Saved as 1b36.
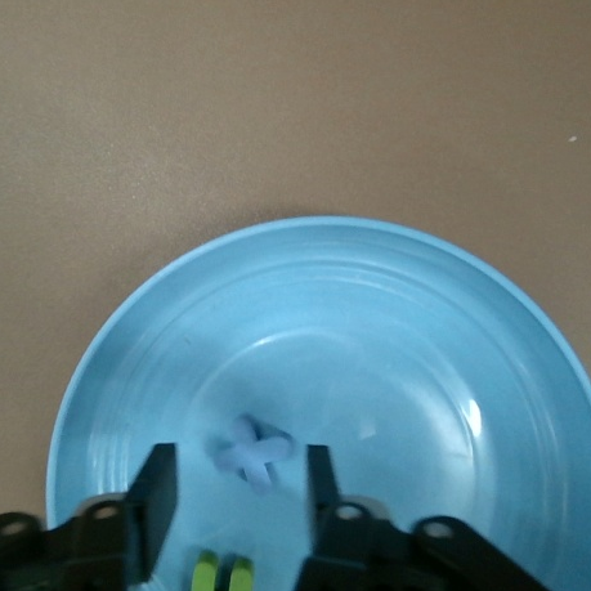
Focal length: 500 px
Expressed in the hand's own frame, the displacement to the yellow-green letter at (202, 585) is 0.016 meters left, 0.049 meters down and 0.022 meters forward.
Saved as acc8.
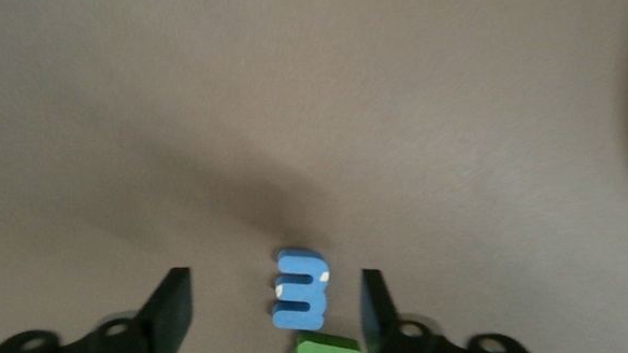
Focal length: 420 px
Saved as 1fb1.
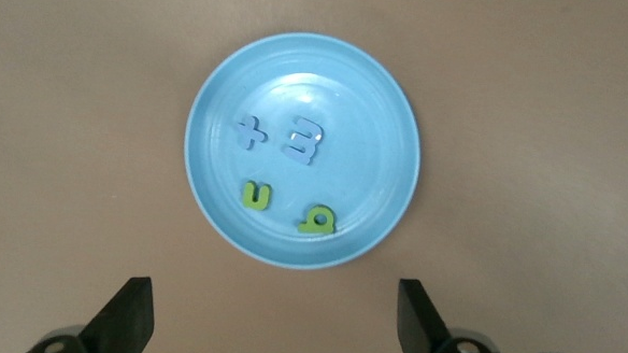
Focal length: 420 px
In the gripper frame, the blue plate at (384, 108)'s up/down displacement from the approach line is 0.076 meters up.
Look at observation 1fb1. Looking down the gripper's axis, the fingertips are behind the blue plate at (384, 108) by 0.191 meters.
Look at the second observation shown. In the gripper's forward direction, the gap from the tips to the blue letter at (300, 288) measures 0.027 meters.
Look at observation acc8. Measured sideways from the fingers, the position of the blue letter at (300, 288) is 0.010 meters right.
